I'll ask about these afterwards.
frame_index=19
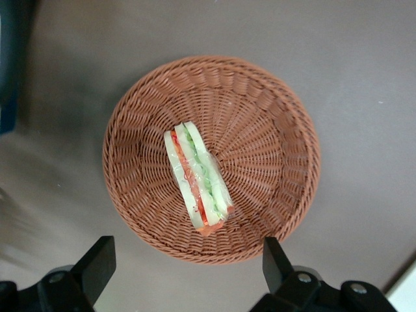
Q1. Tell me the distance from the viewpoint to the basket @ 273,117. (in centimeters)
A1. 35.1cm

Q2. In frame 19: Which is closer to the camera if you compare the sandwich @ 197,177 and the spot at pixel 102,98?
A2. the sandwich @ 197,177

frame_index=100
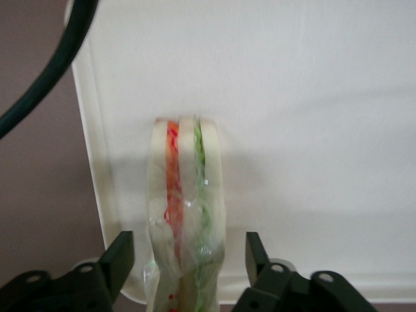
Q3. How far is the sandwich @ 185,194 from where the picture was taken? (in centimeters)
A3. 16.1cm

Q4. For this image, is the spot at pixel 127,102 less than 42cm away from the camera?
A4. yes

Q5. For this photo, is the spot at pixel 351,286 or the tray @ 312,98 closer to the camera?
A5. the spot at pixel 351,286

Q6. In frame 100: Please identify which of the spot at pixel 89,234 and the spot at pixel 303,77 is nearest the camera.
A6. the spot at pixel 303,77

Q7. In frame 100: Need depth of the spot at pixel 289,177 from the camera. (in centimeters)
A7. 20.2cm

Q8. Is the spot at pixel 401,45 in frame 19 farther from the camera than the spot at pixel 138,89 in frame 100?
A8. yes

